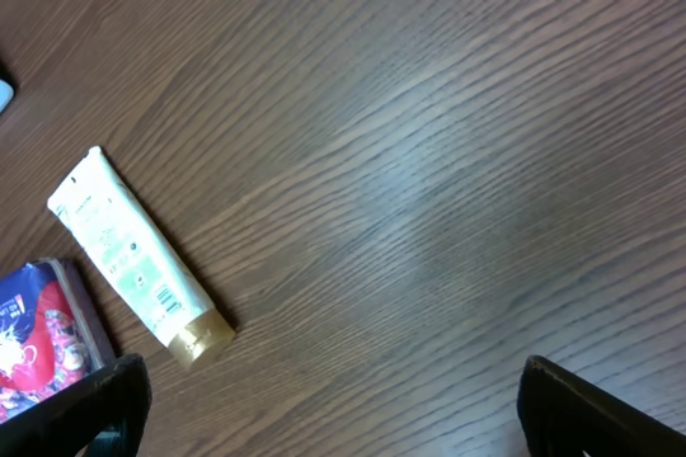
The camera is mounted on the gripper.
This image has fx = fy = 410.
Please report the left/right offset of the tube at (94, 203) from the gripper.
left: 20.9 cm
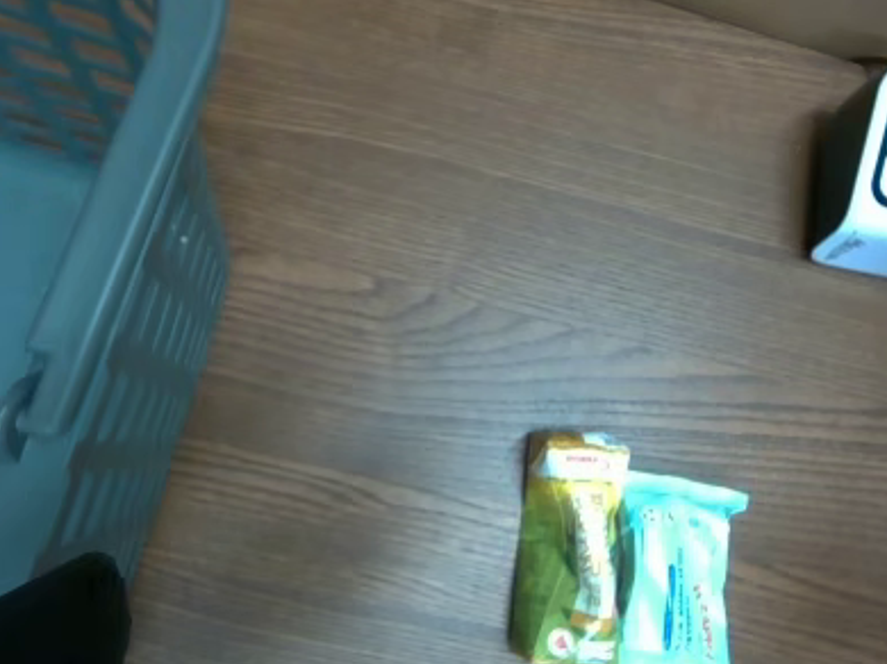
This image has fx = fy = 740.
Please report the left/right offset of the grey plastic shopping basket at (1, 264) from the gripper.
left: 28.9 cm
